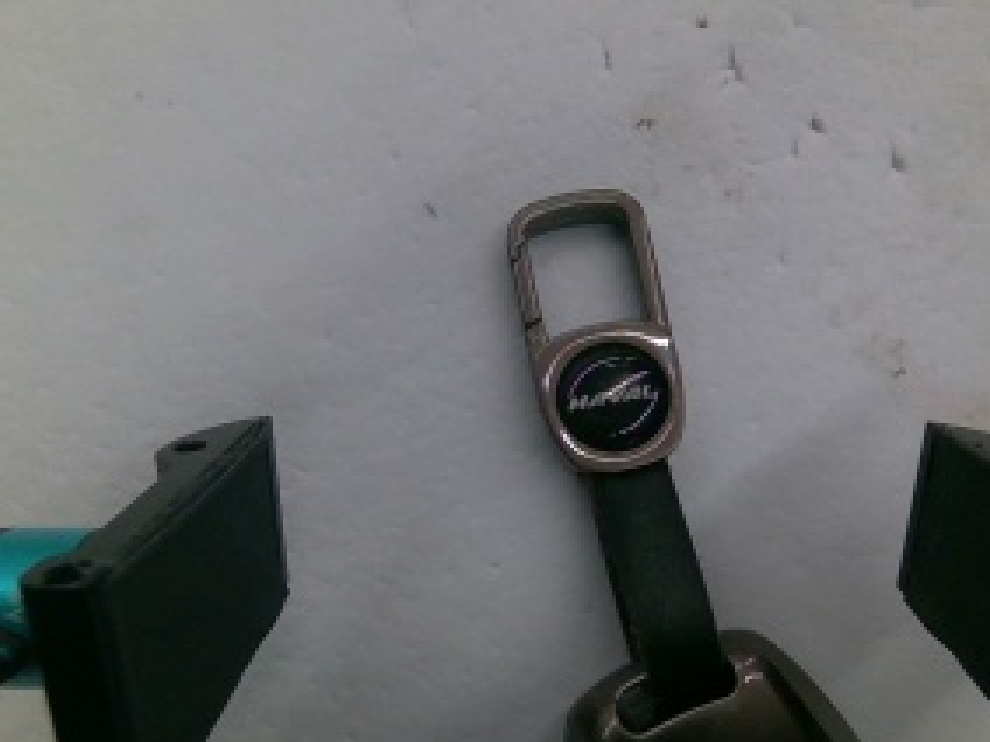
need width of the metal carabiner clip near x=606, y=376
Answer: about 0.8 inches
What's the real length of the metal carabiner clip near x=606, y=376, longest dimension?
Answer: about 1.7 inches
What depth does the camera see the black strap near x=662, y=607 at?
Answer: about 3.9 inches
